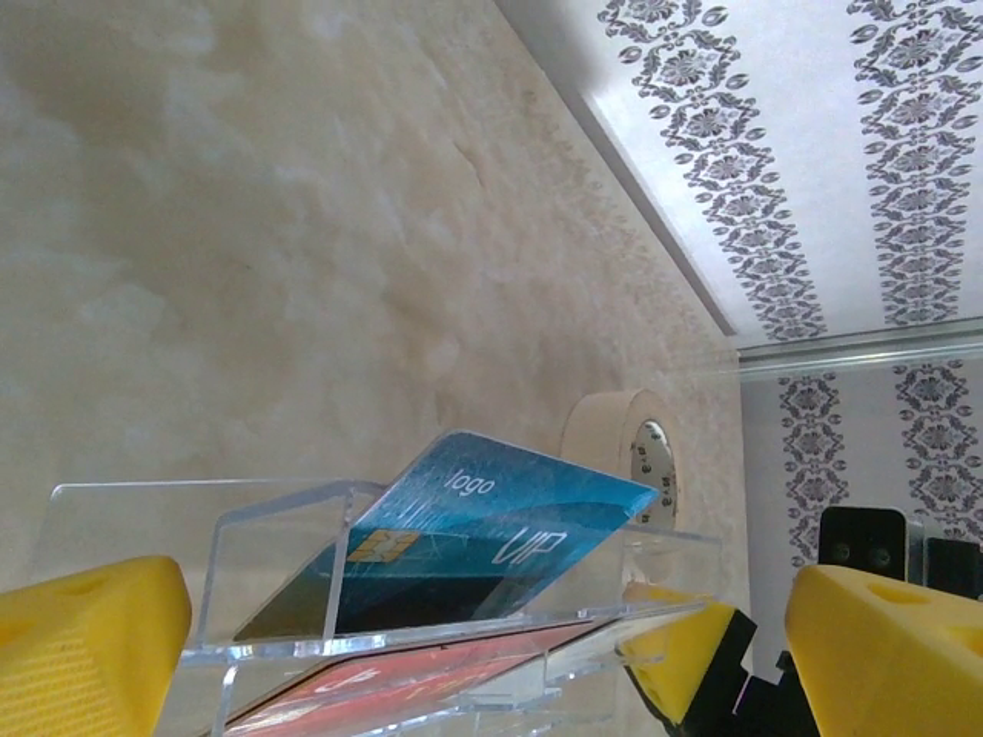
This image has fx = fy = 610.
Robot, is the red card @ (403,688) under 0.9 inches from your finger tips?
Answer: no
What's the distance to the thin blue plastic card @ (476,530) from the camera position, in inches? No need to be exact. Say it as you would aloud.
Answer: four inches
